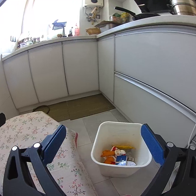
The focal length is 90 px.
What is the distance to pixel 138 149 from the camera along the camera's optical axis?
1.307 feet

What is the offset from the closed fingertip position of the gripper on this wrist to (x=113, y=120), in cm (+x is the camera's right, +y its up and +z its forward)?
(12.9, -16.5, 69.5)

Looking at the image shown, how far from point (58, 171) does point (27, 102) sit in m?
1.054

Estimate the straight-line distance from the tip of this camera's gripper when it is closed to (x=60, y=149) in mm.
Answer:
288

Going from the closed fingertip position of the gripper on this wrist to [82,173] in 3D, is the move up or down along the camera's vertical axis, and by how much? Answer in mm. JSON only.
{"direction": "down", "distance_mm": 233}

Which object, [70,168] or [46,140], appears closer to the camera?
[46,140]

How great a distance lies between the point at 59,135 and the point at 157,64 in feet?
1.525

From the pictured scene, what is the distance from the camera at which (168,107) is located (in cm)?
34.2

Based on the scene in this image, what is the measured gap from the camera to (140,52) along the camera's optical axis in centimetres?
43.9

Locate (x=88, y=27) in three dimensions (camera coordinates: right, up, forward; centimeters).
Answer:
(-18.1, 120.9, 124.7)

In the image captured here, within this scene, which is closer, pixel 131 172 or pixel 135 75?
pixel 131 172

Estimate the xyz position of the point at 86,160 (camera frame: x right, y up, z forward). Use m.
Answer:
(-0.082, -0.397, 0.489)

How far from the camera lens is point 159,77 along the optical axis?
36.6 cm

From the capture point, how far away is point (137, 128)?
0.410 m

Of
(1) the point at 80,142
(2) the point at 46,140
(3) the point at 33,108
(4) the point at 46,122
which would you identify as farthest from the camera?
(3) the point at 33,108

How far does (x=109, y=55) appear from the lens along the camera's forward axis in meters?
0.772

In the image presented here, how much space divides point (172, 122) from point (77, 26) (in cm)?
173.2

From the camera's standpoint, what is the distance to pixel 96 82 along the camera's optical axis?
3.870 ft

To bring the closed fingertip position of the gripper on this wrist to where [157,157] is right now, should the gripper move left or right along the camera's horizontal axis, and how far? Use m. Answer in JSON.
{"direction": "right", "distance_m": 0.043}

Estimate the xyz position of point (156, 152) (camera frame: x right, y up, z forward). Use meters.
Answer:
(0.052, -0.050, 0.061)

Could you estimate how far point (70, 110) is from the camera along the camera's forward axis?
98.3 centimetres

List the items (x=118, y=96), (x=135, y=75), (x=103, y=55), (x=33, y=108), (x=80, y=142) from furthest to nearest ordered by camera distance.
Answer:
1. (x=33, y=108)
2. (x=103, y=55)
3. (x=118, y=96)
4. (x=80, y=142)
5. (x=135, y=75)

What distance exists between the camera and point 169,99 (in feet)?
1.096

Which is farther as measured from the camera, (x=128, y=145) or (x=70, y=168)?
(x=128, y=145)

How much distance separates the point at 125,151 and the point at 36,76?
3.588 ft

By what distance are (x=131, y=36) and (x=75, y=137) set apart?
67.0cm

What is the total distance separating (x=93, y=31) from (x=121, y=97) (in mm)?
856
